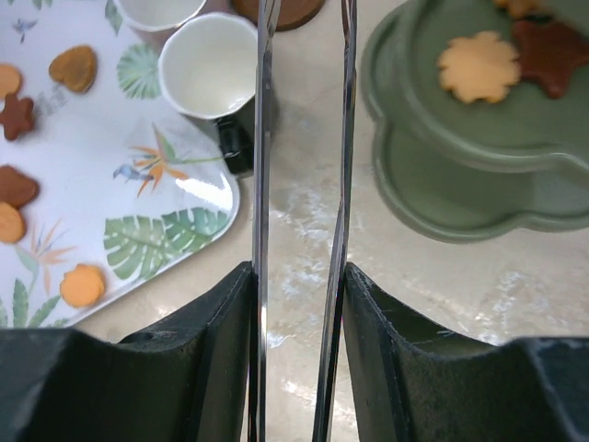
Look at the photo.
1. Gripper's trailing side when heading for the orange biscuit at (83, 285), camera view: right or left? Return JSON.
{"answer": "right"}
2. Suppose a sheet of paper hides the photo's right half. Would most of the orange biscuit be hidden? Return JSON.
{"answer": "no"}
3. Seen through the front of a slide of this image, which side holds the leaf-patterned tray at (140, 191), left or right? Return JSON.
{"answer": "left"}
